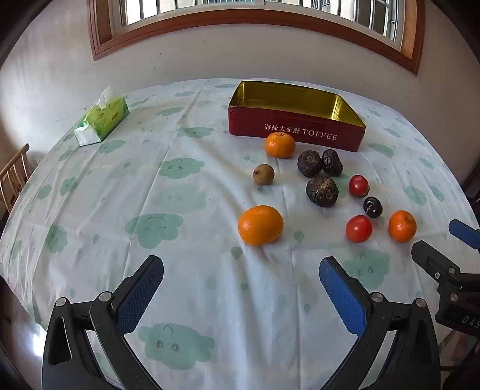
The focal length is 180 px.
If this photo were rotated 180 degrees, would the green tissue pack end up right of centre?
A) yes
B) no

A)

With image x growing to the right, if the target is the green tissue pack and the gripper is at the small brownish fruit at (264, 174), is the error (target x minus gripper x) positive or negative?
A) positive
B) negative

B)

To swap the places of the smooth orange at (260, 225) and the red tomato at (359, 228), which way in the image must the smooth orange at (260, 225) move, right or left?
A) right
B) left

A)

Would it be wrong to deny that the red tomato at (359, 228) is to the right of the small brownish fruit at (264, 174), from the camera's perspective?
A) no
B) yes

B)

If a depth image from this camera shows near things brighter, would the small brownish fruit at (264, 174) appear darker than the green tissue pack?
A) no
B) yes

A)

Sliding a ruler held flat across the picture from its top edge downward, which of the green tissue pack or the red tomato at (359, 228) does the ruler reach first?
A) the red tomato
B) the green tissue pack

B)

